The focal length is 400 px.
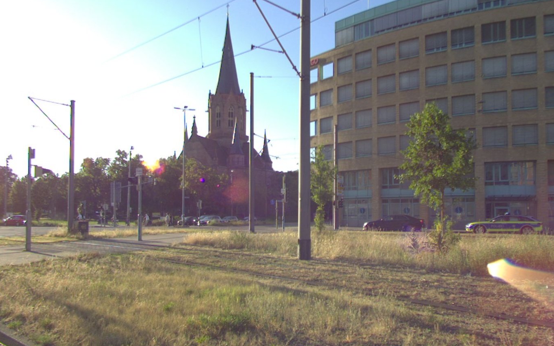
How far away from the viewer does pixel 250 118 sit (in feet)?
94.7

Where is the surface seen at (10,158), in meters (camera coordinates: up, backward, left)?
(2.63, -77.00, 50.48)

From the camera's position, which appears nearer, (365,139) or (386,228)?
(386,228)

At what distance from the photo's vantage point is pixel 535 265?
27.6 feet

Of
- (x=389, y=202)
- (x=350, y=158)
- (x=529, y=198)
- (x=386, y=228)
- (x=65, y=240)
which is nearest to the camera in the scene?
(x=65, y=240)

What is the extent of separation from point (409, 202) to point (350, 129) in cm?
1145

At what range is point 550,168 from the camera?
40.0 m

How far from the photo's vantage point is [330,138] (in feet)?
171

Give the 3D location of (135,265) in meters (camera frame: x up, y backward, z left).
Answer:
(-2.22, -9.87, 3.49)

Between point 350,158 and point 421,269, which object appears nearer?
point 421,269

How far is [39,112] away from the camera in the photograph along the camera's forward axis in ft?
69.1

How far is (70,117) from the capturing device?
22.3 metres

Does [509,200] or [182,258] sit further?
[509,200]

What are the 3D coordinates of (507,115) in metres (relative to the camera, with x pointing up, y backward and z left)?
(5.55, -41.17, -23.27)

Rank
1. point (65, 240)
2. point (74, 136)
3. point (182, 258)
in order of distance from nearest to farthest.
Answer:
point (182, 258) → point (65, 240) → point (74, 136)

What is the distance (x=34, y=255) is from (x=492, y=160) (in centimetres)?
4120

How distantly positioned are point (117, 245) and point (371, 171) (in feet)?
118

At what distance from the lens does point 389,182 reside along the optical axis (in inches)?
1855

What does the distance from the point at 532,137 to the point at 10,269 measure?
44.6 metres

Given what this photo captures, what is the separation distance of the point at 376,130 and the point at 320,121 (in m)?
8.41

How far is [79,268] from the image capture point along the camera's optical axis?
9.80 meters

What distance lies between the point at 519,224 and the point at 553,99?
756 inches

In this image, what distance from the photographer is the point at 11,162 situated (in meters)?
76.8
